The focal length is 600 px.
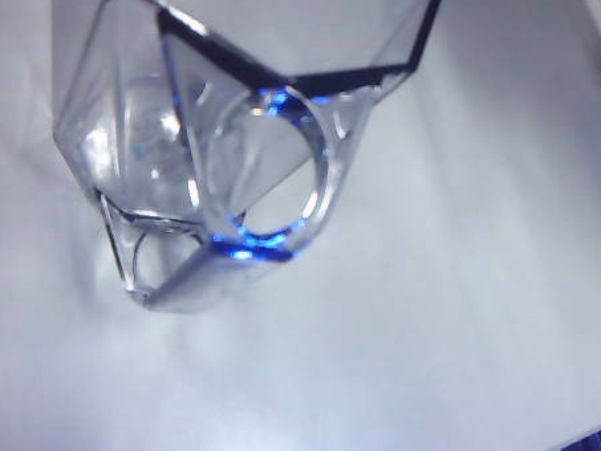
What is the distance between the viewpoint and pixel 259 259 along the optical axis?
0.11 meters

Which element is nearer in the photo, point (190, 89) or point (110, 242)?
point (190, 89)

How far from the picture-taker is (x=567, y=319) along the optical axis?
258mm

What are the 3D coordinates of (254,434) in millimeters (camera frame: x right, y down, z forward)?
(-14, 65, 188)

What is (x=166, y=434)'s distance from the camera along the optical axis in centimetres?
17.9

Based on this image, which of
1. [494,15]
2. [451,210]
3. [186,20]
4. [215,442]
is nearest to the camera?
[186,20]

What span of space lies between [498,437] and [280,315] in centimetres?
9.6

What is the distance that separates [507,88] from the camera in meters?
0.30

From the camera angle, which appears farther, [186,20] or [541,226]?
[541,226]

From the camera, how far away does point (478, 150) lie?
27.4 cm

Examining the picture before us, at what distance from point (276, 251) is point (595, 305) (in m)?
0.21

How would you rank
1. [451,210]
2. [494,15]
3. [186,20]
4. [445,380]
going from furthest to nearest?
[494,15] → [451,210] → [445,380] → [186,20]

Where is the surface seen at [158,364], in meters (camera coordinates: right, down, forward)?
(-0.042, 0.042, 0.185)

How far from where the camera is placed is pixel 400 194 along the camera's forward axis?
0.806 feet

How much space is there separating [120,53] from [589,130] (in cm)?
27.1

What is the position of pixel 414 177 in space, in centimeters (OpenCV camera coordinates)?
(4.8, -2.1, 25.3)

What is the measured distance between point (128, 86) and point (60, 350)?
3.31 inches

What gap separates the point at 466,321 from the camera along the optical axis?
0.23 metres

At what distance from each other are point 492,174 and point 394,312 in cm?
9.1

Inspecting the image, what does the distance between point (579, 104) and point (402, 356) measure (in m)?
0.19

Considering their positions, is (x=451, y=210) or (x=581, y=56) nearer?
(x=451, y=210)

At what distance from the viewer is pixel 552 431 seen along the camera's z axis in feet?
0.76

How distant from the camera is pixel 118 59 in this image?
0.408 feet
